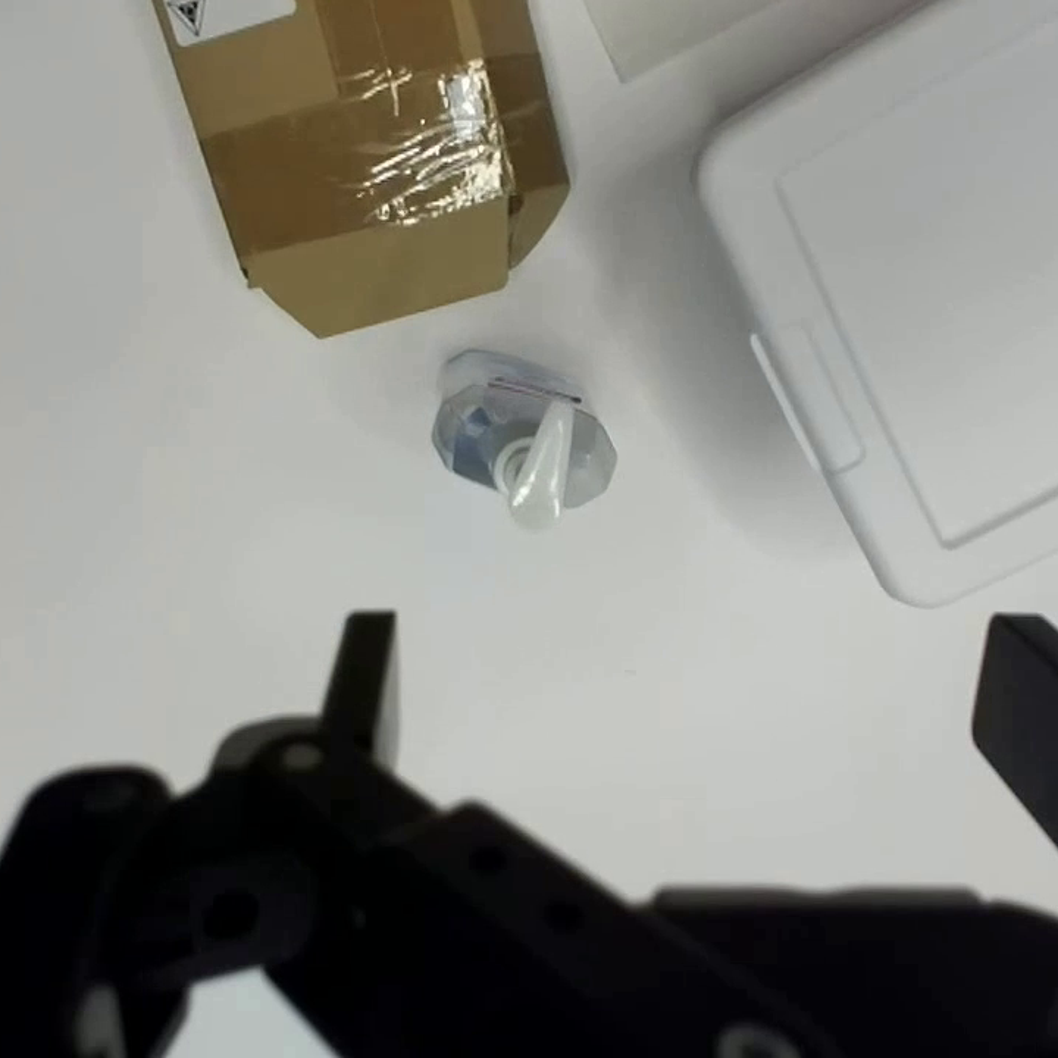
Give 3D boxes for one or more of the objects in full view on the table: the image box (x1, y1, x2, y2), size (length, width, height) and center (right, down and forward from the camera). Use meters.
1. clear pump bottle: [433, 350, 617, 532], [0.070, 0.048, 0.132], [-0.003, -0.044, 0.455] m

